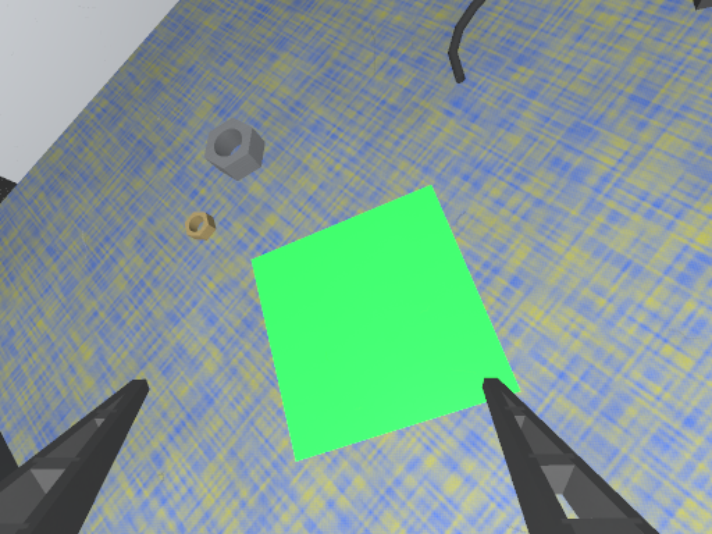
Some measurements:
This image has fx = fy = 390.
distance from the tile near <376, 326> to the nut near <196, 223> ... 112mm
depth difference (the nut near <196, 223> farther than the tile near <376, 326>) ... 45mm
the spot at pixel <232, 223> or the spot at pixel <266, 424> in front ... The spot at pixel <266, 424>
